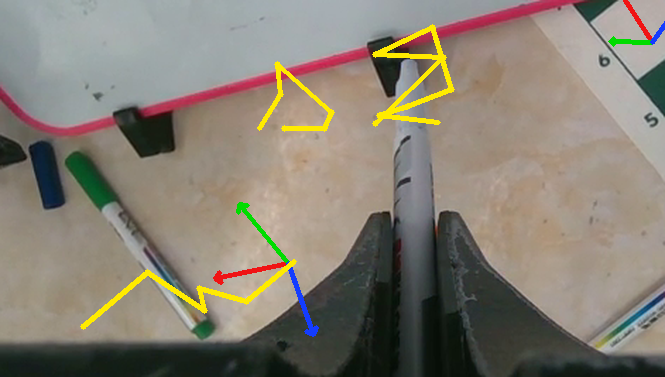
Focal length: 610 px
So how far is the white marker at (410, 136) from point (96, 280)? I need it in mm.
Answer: 302 millimeters.
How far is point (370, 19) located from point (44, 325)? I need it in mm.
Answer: 285 millimeters.
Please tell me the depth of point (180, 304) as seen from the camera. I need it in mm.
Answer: 366 millimeters.
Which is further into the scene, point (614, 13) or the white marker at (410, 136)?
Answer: Point (614, 13).
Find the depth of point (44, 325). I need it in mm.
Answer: 419 millimeters.
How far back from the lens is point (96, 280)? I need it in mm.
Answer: 403 millimeters.
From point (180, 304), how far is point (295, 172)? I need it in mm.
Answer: 99 millimeters.
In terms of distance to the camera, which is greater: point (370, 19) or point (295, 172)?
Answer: Point (295, 172).
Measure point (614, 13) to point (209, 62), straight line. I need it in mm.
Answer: 207 millimeters.
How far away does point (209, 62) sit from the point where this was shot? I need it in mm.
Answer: 327 millimeters.
